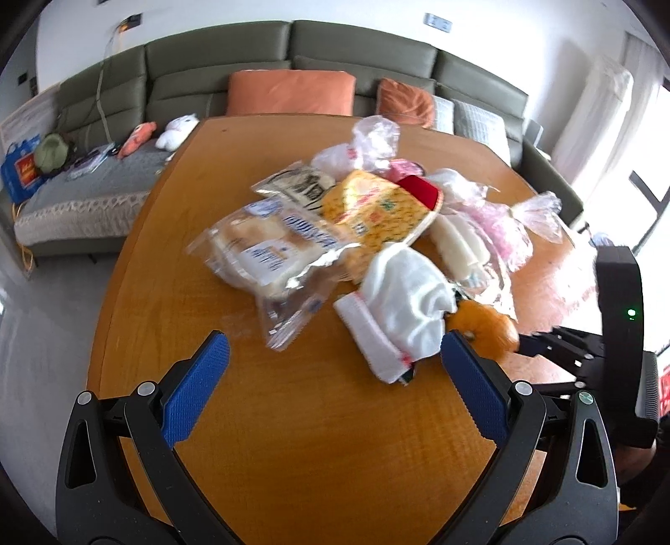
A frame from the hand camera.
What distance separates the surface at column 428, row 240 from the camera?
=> 0.284 metres
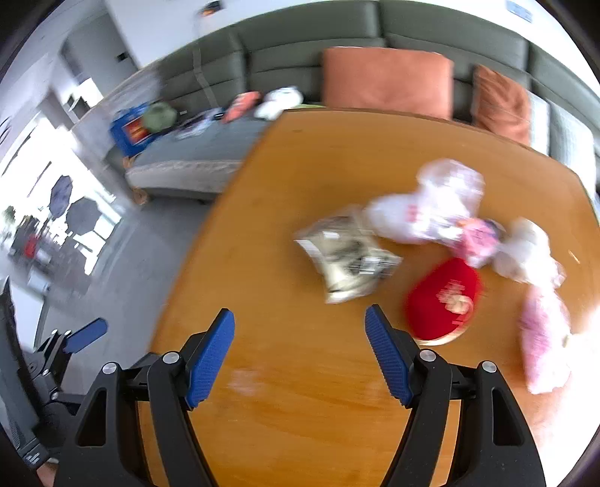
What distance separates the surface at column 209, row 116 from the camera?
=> 1.090 metres
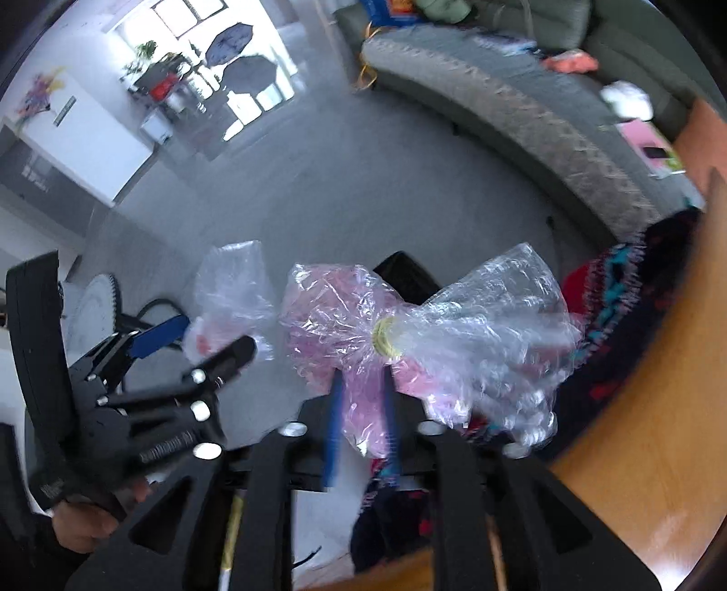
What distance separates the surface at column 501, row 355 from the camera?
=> 0.132 metres
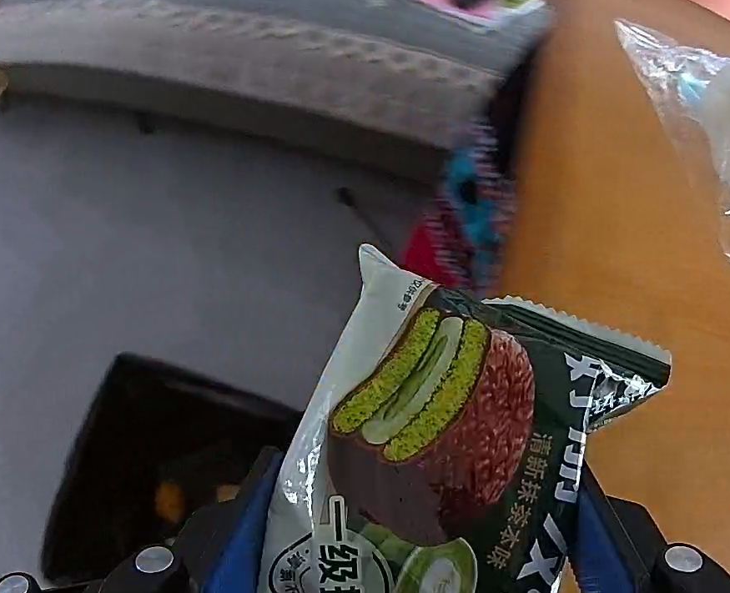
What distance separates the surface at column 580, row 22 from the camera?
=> 0.342 metres
